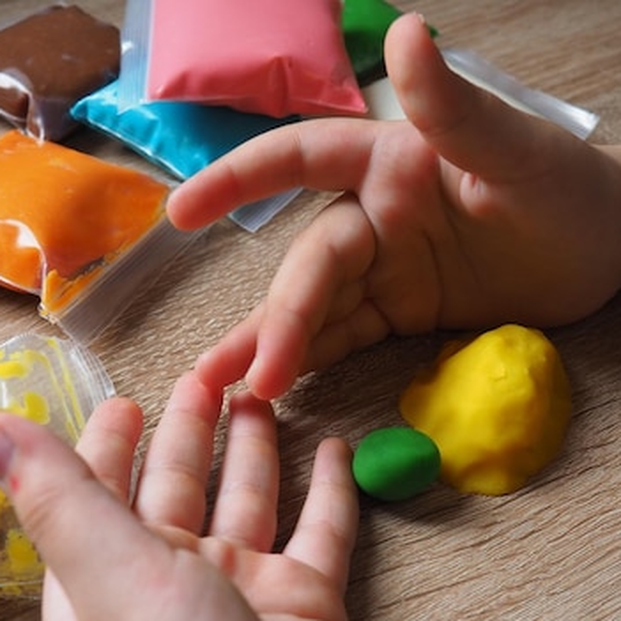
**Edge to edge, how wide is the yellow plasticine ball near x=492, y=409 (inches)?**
1.7

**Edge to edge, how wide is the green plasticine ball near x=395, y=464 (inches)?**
0.8

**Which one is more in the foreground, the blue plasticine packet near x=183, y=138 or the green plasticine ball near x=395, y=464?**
green plasticine ball

